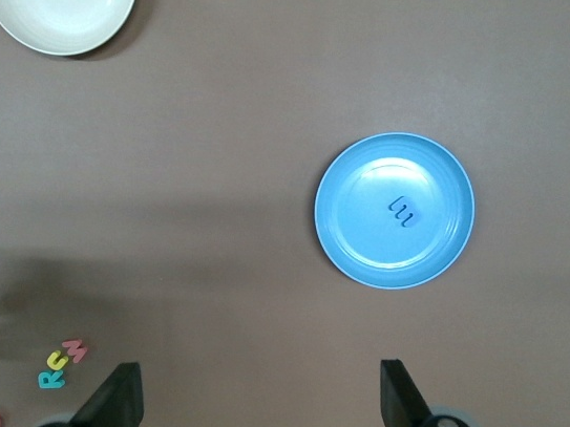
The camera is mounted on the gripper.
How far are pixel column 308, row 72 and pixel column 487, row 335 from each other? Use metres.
0.421 m
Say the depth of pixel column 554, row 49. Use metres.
0.490 m
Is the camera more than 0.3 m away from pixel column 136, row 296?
Yep
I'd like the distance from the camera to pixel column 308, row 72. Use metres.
0.514 m
